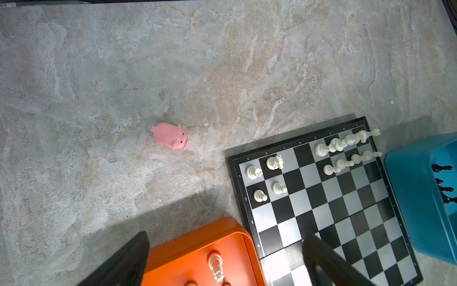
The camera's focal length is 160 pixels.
Q: To bring the pink pig toy into the middle of the view after focusing on the white pawn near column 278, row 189, should I tell the operator to pan left or right?
A: left
Q: Suppose a haze effect is added that grows stronger toward the top of the picture; which of the pink pig toy or the white pawn looks hazier?
A: the pink pig toy
Q: Counting items across the picture from one side, which side, right or left, should you count from for the pink pig toy to be counted before the white pawn?
A: left
